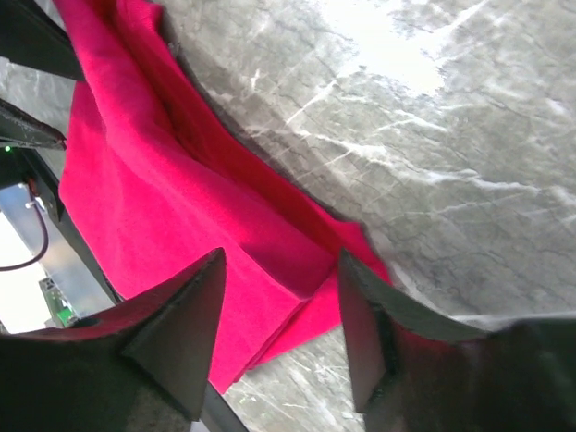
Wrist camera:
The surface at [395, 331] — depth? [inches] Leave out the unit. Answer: 2.8
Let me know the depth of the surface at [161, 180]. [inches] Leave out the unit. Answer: 6.6
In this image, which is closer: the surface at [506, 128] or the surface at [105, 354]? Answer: surface at [105, 354]
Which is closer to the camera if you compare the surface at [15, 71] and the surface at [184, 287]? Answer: surface at [184, 287]
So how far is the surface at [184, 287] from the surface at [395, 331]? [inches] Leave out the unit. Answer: 2.3
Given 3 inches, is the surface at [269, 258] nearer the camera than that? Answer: No.
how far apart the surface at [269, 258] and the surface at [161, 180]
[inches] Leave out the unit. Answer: 2.4
